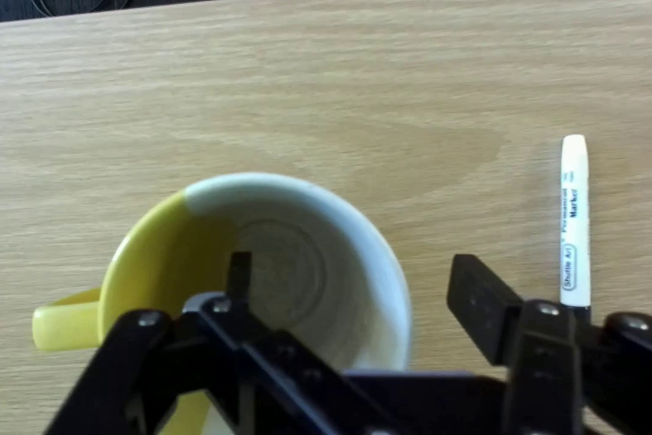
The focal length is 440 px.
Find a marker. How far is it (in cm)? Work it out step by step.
Pixel: (575, 224)
Endpoints: (575, 134), (575, 307)
Span in the image = 307 - 134 = 173 px
Actual span ≈ 8.7 cm
Depth = focal length · actual span / span in the image = 440 · 8.7 / 173 = 22.1 cm
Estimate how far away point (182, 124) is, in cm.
24.0
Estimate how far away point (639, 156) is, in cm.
22.8
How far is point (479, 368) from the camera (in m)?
0.241
